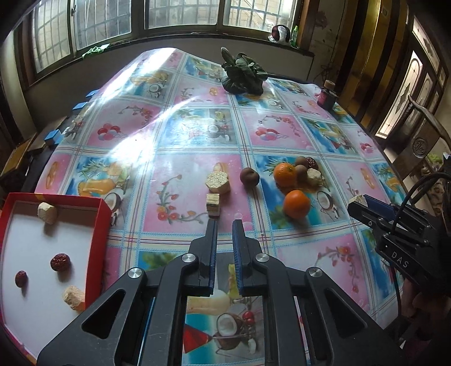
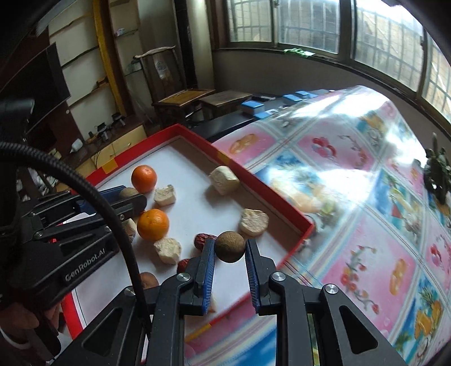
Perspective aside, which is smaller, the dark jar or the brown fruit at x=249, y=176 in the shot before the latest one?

brown fruit

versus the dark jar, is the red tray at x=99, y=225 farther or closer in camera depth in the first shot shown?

closer

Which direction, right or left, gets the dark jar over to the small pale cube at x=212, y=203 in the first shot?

left

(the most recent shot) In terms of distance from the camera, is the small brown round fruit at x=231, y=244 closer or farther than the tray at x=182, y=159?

closer

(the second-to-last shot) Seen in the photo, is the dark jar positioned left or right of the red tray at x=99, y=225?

right

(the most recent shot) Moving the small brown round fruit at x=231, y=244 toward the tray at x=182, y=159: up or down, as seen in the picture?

up

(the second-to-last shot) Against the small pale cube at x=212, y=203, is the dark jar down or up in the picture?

up

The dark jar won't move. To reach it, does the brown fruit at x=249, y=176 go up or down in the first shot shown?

up

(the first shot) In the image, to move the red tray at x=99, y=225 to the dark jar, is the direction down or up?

up

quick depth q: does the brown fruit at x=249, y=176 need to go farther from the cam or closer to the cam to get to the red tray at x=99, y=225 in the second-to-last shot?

closer

